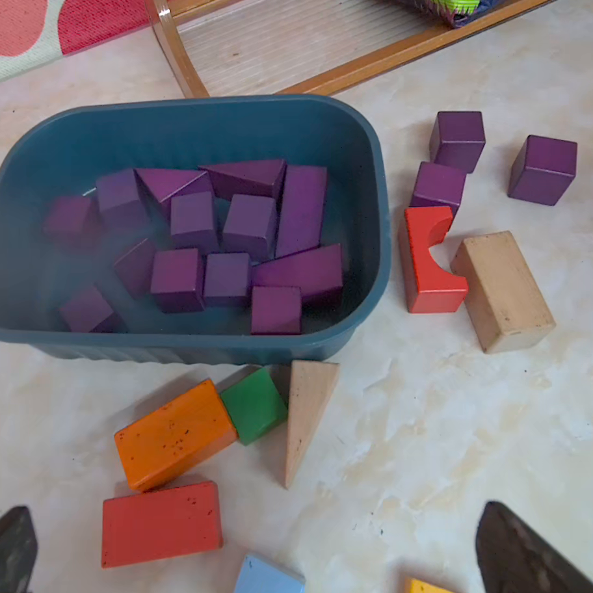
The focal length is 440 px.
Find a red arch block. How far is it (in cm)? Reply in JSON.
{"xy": [434, 289], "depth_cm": 25.1}
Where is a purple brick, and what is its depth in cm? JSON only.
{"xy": [541, 172], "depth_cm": 27.9}
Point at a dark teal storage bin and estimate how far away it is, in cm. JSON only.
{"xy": [21, 275], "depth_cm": 29.4}
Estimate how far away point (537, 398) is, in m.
0.242
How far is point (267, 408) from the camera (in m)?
0.243
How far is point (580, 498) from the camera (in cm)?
21.9
